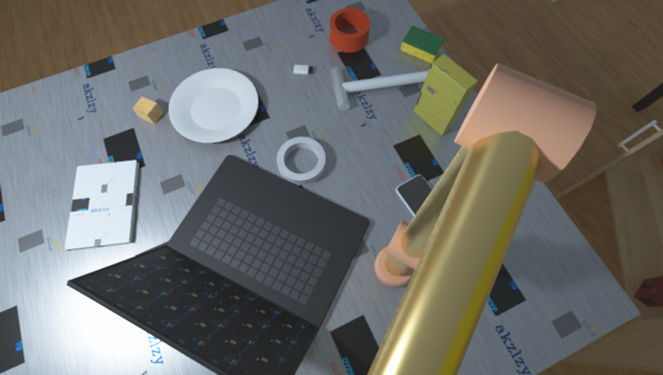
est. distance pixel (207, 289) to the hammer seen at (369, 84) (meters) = 0.571
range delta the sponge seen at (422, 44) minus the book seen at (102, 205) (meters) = 0.140
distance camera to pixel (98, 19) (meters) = 2.093
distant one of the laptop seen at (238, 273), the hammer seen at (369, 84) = hammer
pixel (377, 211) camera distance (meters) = 0.775
